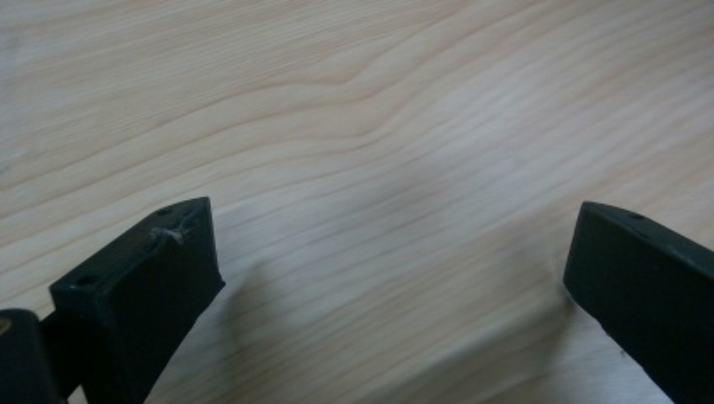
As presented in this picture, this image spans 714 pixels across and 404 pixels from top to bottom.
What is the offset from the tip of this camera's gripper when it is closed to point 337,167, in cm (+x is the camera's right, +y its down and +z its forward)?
(-1.6, -1.9, 0.8)

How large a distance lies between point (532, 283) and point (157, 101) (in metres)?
0.143

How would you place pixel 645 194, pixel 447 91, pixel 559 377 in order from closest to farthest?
pixel 559 377 → pixel 645 194 → pixel 447 91

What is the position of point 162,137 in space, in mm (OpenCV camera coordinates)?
(-70, -23, 131)

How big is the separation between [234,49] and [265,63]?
0.016m

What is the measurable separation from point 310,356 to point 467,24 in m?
0.134

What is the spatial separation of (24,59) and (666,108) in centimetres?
24.5

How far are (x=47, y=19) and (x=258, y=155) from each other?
0.420 ft

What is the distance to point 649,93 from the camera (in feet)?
0.409

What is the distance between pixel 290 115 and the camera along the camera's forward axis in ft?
0.433

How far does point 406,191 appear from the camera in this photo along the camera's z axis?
0.115 meters

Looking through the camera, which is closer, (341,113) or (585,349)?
(585,349)

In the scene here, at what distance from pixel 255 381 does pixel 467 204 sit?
77 mm

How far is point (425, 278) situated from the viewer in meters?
0.102

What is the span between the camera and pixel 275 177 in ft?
0.397

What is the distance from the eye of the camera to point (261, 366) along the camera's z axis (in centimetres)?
9.6

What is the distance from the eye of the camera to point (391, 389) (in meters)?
0.089

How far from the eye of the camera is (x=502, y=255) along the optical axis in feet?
0.338

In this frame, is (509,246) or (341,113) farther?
(341,113)

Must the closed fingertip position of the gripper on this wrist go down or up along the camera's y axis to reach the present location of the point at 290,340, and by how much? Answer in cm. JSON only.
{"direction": "down", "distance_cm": 3.0}

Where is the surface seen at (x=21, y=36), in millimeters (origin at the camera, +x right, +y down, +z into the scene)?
(-146, -72, 158)

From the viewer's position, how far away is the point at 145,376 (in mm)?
66

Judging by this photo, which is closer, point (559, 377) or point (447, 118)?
point (559, 377)

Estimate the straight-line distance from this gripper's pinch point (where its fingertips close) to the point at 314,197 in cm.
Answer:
2.5

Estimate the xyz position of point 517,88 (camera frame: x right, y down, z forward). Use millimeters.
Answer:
(57, -41, 129)

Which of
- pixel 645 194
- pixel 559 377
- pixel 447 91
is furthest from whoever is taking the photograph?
pixel 447 91

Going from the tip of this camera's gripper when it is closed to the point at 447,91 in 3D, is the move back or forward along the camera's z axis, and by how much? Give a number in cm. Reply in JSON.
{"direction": "forward", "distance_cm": 1.8}
